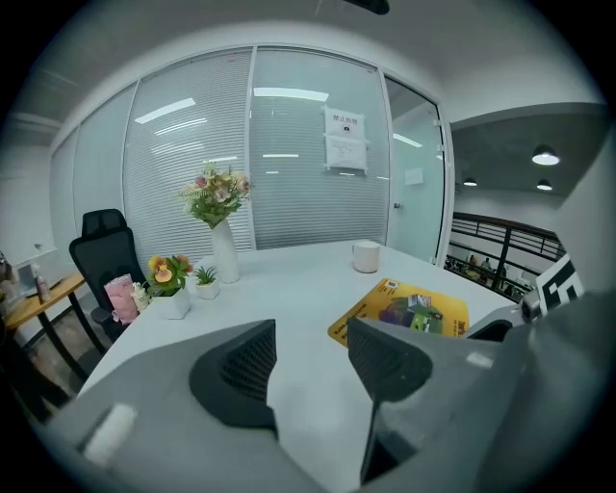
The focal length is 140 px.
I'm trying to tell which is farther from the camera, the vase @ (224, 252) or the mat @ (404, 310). the vase
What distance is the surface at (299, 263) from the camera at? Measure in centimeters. about 57 centimeters
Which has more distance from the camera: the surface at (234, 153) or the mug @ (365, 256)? the surface at (234, 153)
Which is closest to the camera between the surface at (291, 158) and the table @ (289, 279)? the table @ (289, 279)
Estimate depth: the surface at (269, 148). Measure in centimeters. about 79 centimeters
